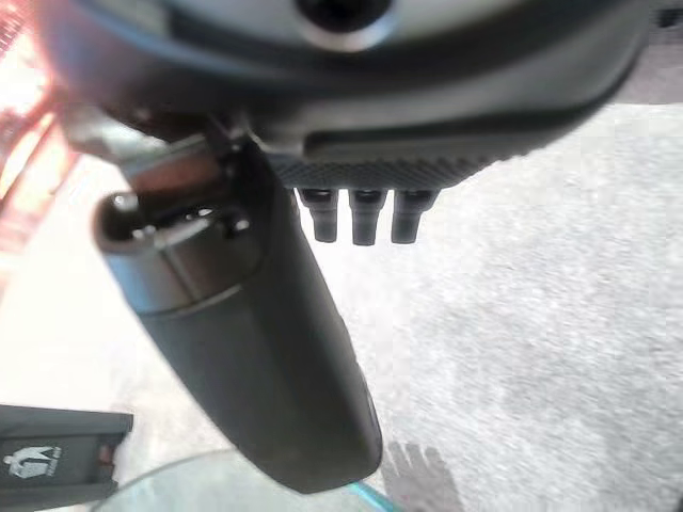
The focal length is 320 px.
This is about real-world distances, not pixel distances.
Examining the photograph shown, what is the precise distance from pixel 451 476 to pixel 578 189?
46.1cm

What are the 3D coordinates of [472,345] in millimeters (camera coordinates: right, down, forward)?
(203, 124, 500)

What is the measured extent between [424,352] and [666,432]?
29.3 cm

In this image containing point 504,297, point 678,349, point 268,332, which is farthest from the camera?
point 504,297

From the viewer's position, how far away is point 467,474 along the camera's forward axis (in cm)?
44.6

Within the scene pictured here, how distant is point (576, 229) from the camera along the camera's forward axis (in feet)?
1.530

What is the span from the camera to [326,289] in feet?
0.260

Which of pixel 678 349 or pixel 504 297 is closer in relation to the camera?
pixel 678 349

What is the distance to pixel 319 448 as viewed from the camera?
82mm

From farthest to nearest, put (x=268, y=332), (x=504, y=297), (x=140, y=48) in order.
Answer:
(x=504, y=297)
(x=268, y=332)
(x=140, y=48)

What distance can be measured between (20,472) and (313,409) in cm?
94.8

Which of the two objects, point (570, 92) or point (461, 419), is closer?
point (570, 92)

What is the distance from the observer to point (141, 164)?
53 millimetres

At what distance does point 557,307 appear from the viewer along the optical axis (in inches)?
17.62

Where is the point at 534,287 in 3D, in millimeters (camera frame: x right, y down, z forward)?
(284, 33, 475)

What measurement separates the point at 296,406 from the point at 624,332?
0.483 metres

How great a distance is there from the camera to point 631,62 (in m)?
0.056

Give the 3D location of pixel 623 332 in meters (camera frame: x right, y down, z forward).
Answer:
(0.347, 0.083, 0.395)

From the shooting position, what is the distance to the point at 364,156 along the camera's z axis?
0.229 ft

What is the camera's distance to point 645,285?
0.396 metres

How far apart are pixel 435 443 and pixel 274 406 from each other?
0.499 meters

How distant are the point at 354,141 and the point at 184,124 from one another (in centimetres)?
3.0

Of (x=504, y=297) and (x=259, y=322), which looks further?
(x=504, y=297)
